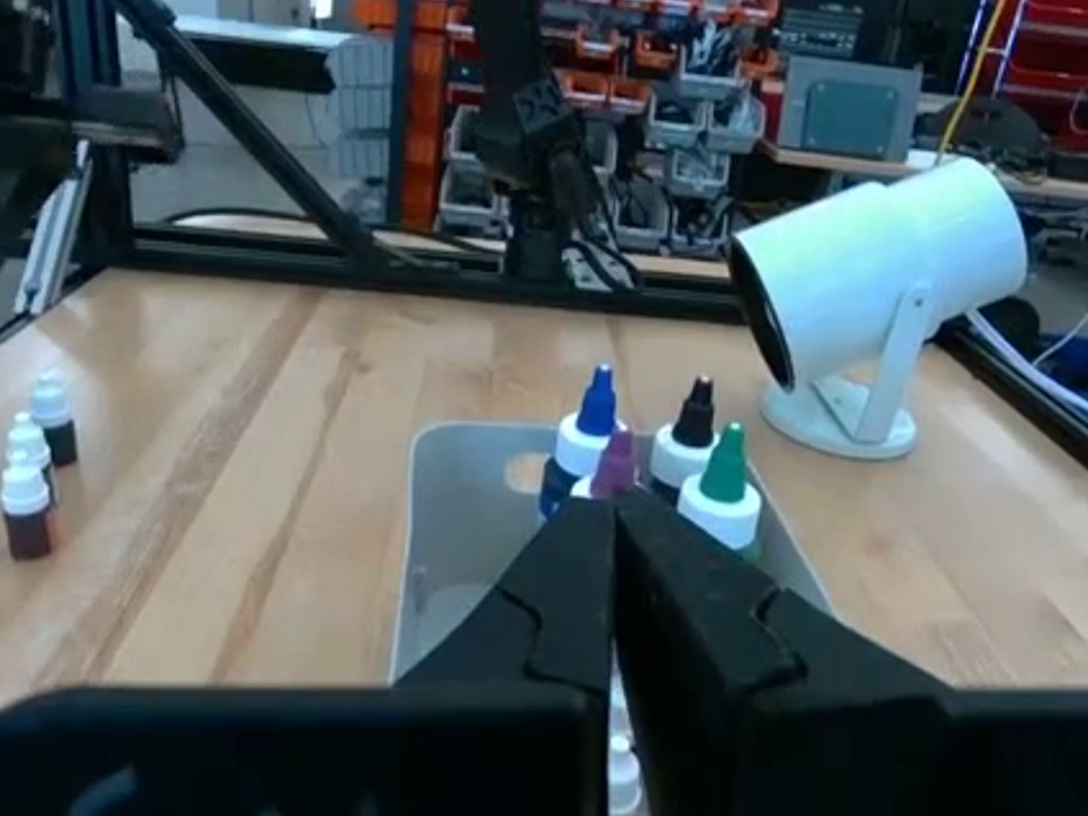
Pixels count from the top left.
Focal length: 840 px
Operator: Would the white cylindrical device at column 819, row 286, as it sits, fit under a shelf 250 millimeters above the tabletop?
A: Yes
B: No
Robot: A
